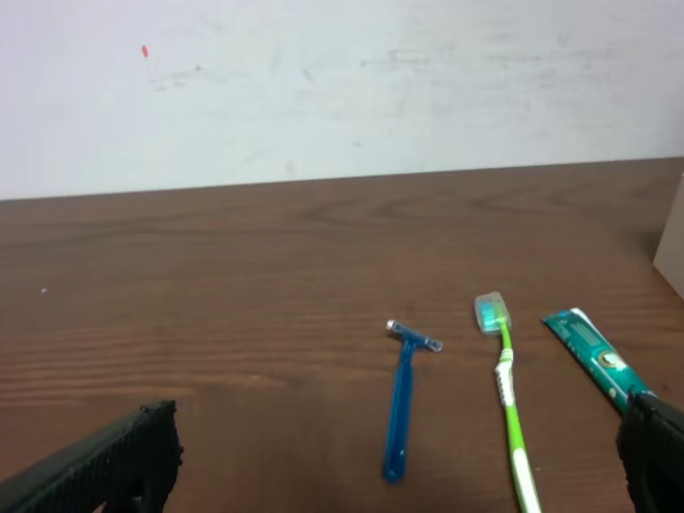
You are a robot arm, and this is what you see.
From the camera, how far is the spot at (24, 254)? Roughly 51.4 cm.
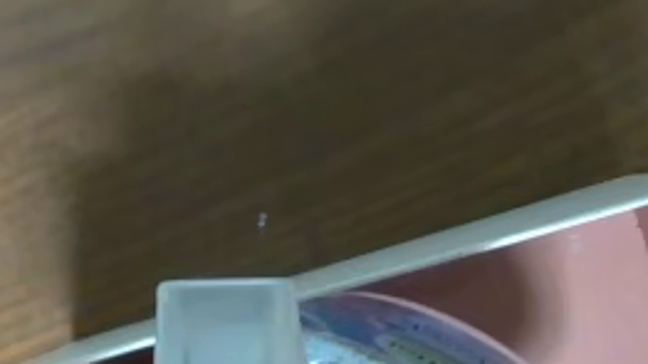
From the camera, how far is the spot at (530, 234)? Roughly 17.3 cm.
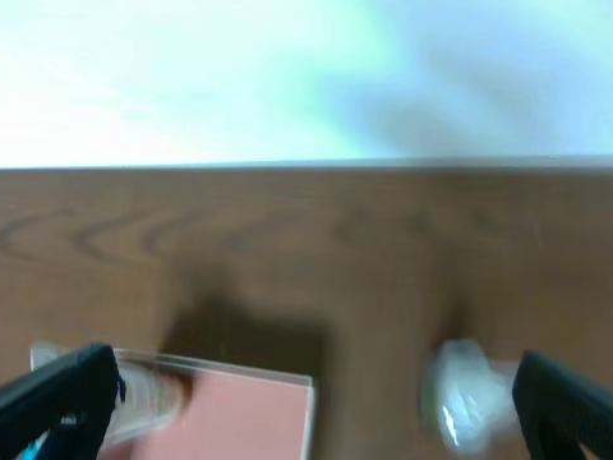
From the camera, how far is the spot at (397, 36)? Roughly 30.9 cm.
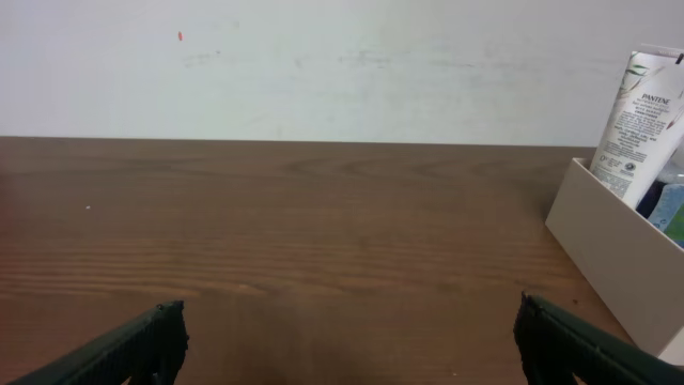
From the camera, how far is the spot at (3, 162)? Roughly 50.6 cm.
